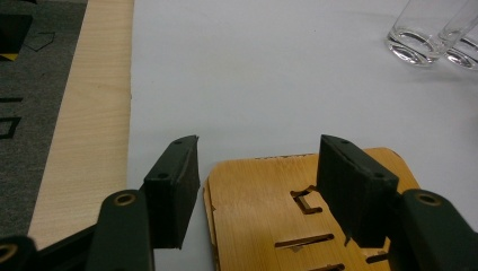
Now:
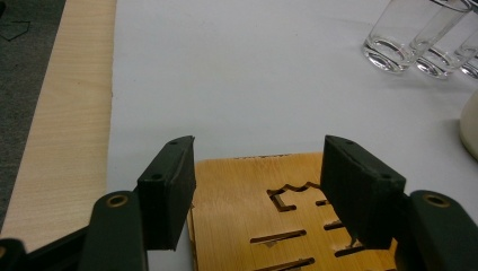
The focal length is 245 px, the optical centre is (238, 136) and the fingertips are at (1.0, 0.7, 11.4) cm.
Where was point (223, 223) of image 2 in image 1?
[246, 226]
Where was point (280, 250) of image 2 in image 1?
[306, 255]
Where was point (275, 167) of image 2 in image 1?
[298, 167]
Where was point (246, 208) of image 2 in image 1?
[269, 210]
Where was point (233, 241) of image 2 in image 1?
[257, 245]
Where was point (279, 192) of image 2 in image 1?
[303, 193]
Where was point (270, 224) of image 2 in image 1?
[294, 227]
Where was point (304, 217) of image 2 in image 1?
[331, 220]
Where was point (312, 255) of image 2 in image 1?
[342, 261]
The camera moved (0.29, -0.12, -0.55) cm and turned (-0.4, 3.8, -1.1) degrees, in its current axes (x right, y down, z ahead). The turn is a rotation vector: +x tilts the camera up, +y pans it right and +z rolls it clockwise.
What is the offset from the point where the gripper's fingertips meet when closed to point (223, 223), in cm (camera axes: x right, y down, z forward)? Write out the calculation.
In image 1: (246, 226)
Lens distortion: small
Without the rotation = (246, 226) rotated by (0.4, -3.8, 1.1) degrees = (228, 224)
Shift in x = 228 − 223 = 5 px, too small to triangulate
Estimated depth ≈ 13.7 cm
Right of the camera = (x − centre x) × depth / focal length = (223 − 238) × 13.7 / 245 = -0.8 cm
Down from the camera = (y − centre y) × depth / focal length = (223 − 136) × 13.7 / 245 = 4.9 cm
From the fingertips = (right, down, depth) − fingertips = (-0.8, 4.9, 13.7) − (1.0, 0.7, 11.4) = (-1.8, 4.2, 2.3) cm
Would closing now pinch that exact spot? no
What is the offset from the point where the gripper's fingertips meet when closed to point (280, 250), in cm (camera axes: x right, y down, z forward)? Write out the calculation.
In image 1: (306, 255)
Lens distortion: small
Without the rotation = (306, 255) rotated by (0.4, -3.8, 1.1) degrees = (286, 252)
Shift in x = 286 − 280 = 6 px, too small to triangulate
Estimated depth ≈ 13.6 cm
Right of the camera = (x − centre x) × depth / focal length = (280 − 238) × 13.6 / 245 = 2.3 cm
Down from the camera = (y − centre y) × depth / focal length = (250 − 136) × 13.6 / 245 = 6.3 cm
From the fingertips = (right, down, depth) − fingertips = (2.3, 6.3, 13.6) − (1.0, 0.7, 11.4) = (1.3, 5.6, 2.2) cm
Would closing now pinch that exact spot? no
